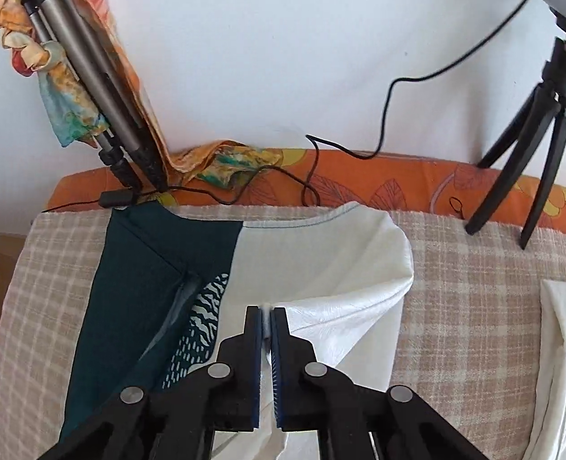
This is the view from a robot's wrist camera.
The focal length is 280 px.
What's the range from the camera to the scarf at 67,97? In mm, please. 174 millimeters
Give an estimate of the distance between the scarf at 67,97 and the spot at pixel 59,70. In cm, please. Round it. 3 centimeters
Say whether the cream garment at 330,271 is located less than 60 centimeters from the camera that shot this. yes
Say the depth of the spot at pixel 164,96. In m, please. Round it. 0.26 meters
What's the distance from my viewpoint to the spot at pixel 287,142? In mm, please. 308 millimeters
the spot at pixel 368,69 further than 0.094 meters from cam yes
